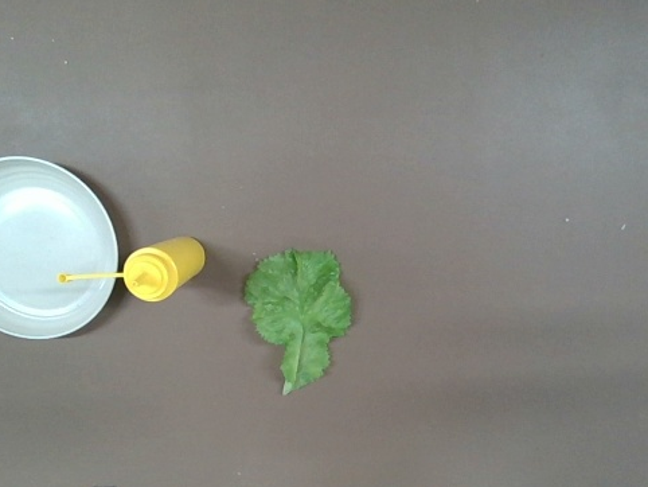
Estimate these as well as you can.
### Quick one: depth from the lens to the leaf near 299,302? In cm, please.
58.3 cm.

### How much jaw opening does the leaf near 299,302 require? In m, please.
0.110 m.

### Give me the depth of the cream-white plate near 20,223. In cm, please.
57.5 cm.

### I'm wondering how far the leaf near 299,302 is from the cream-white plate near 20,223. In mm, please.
322 mm.

